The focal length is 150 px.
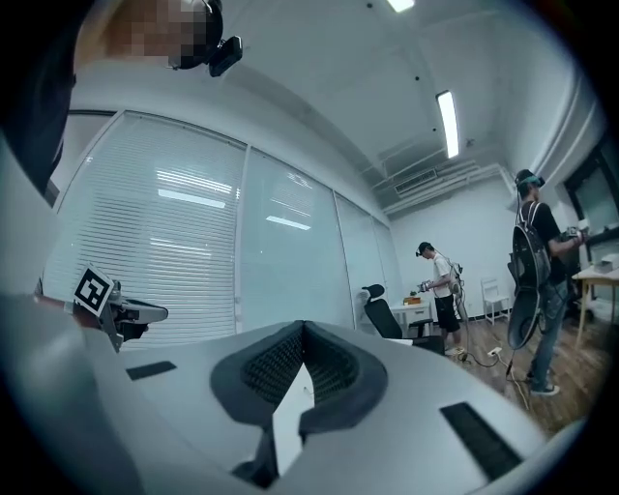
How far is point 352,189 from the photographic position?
2100 mm

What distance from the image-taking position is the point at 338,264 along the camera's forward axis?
1377 millimetres

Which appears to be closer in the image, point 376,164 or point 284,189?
point 284,189

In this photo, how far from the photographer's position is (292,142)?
142.1 cm

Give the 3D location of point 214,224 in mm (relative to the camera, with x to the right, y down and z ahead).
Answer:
(-533, -132, 744)

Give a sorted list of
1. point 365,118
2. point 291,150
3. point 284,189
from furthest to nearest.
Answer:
point 365,118 → point 291,150 → point 284,189

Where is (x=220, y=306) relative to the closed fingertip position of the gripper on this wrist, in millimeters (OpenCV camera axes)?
(-447, 252, 552)

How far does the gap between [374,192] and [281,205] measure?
2616mm

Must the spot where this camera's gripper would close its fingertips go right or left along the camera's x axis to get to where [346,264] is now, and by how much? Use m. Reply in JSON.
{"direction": "right", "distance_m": 0.401}

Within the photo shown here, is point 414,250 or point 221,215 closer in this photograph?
point 221,215

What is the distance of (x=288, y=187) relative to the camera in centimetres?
121.4

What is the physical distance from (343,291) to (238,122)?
183.0 centimetres

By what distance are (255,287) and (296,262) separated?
1.151 feet

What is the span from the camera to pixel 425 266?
2.493 metres

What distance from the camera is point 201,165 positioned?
75.1 centimetres

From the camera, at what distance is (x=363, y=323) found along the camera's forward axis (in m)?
1.397

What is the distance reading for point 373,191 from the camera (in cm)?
292.2

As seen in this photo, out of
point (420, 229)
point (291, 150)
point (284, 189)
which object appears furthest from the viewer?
point (420, 229)

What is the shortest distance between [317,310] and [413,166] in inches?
129.58

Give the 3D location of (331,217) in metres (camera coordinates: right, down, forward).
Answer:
(0.243, -0.325, 1.509)

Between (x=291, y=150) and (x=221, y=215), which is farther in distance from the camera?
(x=291, y=150)

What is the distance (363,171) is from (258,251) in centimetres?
255.8

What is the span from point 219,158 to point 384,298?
244.3cm

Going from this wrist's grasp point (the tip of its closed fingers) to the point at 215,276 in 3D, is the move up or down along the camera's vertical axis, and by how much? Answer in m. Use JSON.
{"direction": "down", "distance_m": 0.095}

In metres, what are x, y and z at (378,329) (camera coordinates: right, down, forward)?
(0.657, 0.760, 1.187)

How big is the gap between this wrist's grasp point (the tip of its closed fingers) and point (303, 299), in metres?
0.941

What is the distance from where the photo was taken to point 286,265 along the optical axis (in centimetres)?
98.8
